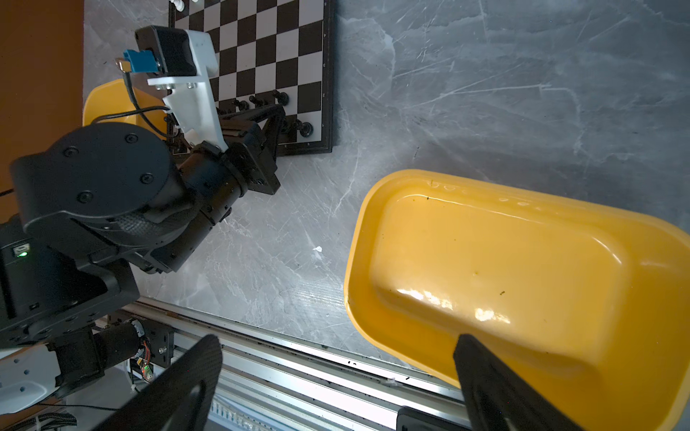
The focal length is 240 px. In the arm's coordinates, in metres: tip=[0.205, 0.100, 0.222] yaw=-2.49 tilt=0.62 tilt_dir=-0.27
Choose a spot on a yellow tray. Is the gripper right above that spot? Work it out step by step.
Yellow tray: at (559, 277)
Going straight down, the gripper lands at: (405, 257)
Error right in the image: about 0.143 m
Error up in the image: about -0.009 m
Image right, in the arm's axes = (cos(yaw), sin(yaw)) = (cos(-2.49), sin(-2.49)) = (-0.795, -0.606)
Image up, in the arm's axes = (-sin(yaw), cos(yaw)) = (0.606, -0.795)
Move = error right * image right + error up * image up = 0.143 * (-0.795, -0.606) + (-0.009) * (0.606, -0.795) = (-0.119, -0.080) m
Goal = tip + move = (0.205, 0.100) + (-0.119, -0.080) = (0.086, 0.020) m
Distance to move = sqrt((-0.119)^2 + (-0.080)^2) = 0.143 m
Lined up (within 0.02 m)? 0.143 >= 0.02, so no
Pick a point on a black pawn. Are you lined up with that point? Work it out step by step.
Black pawn: at (281, 96)
Going straight down, the gripper lands at: (405, 257)
Error right in the image: about -0.157 m
Error up in the image: about 0.198 m
Image right, in the arm's axes = (cos(yaw), sin(yaw)) = (cos(-2.49), sin(-2.49)) = (-0.795, -0.606)
Image up, in the arm's axes = (-sin(yaw), cos(yaw)) = (0.606, -0.795)
Move = error right * image right + error up * image up = -0.157 * (-0.795, -0.606) + 0.198 * (0.606, -0.795) = (0.245, -0.062) m
Goal = tip + move = (0.205, 0.100) + (0.245, -0.062) = (0.450, 0.038) m
Distance to move = sqrt(0.245^2 + (-0.062)^2) = 0.253 m
Lined up (within 0.02 m)? 0.253 >= 0.02, so no
